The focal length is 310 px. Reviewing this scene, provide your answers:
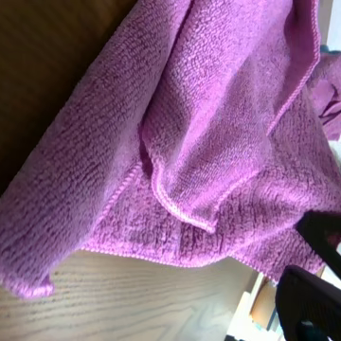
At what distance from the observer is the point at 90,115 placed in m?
0.096

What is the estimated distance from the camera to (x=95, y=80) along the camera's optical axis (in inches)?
3.95

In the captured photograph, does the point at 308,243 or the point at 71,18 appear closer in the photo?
the point at 71,18

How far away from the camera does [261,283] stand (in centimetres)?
122.5

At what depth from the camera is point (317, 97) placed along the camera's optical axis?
480 mm

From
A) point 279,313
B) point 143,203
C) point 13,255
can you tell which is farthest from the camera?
point 143,203

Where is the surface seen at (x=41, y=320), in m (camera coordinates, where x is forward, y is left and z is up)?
(0.134, 0.059, -0.069)

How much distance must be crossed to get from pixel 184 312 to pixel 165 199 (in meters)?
0.265

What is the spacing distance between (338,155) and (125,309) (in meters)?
1.300

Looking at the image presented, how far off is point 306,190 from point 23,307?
174mm

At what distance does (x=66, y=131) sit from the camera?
0.092 m

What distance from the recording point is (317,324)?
80 mm

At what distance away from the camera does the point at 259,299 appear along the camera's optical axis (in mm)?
1230

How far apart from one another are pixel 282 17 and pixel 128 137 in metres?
0.188

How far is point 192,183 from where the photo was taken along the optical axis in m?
0.161

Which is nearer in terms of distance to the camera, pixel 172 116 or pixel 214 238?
pixel 172 116

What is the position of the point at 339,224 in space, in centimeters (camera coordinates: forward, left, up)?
(20.5, -10.4, -3.3)
